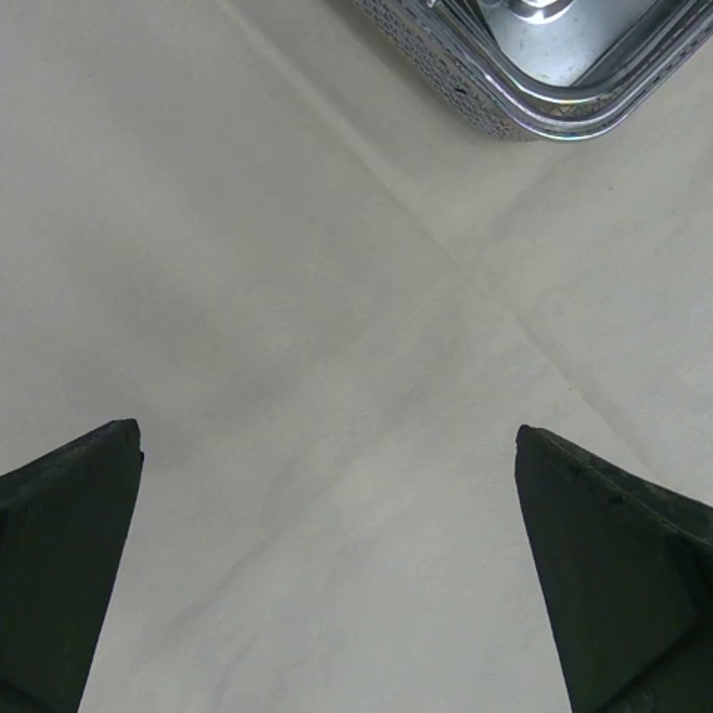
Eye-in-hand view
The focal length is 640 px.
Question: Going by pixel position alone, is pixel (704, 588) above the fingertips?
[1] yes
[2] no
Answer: 2

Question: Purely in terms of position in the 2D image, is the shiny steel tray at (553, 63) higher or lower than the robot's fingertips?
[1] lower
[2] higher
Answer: 2

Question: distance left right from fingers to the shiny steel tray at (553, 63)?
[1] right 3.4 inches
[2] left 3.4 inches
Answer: 1

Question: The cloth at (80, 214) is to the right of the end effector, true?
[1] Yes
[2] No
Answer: 2

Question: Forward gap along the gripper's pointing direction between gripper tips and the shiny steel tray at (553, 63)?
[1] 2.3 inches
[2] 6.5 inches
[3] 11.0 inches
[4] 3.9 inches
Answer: 2

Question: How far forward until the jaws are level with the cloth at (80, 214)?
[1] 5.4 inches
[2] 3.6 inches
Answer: 1

